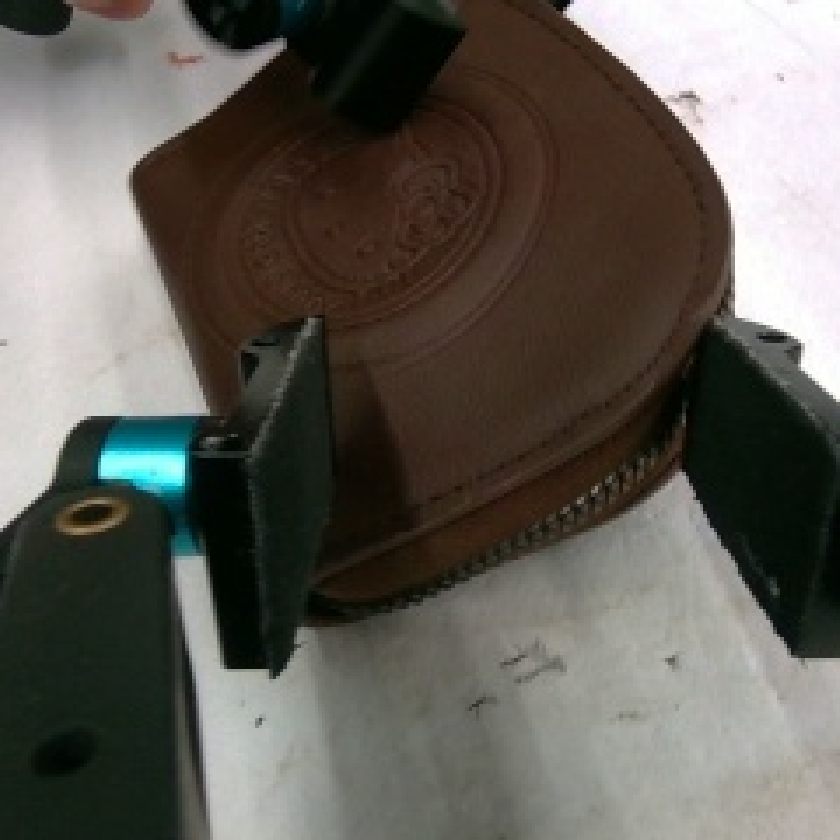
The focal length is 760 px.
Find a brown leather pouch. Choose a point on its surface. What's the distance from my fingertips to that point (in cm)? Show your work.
Where the fingertips would meet: pixel (510, 463), depth: about 11.2 cm
Brown leather pouch: pixel (498, 236), depth: about 10.6 cm
Ahead = object depth - fingertip depth = 10.6 - 11.2 = -0.6 cm
Right of the fingertips: about -0.2 cm
Down from the fingertips: about -3.2 cm
Distance = sqrt(ahead^2 + right^2 + down^2) = sqrt((-0.6)^2 + (-0.2)^2 + (-3.2)^2) = 3.3 cm
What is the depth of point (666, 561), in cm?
12.3
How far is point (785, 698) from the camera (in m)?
0.110
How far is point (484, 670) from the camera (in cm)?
11.5
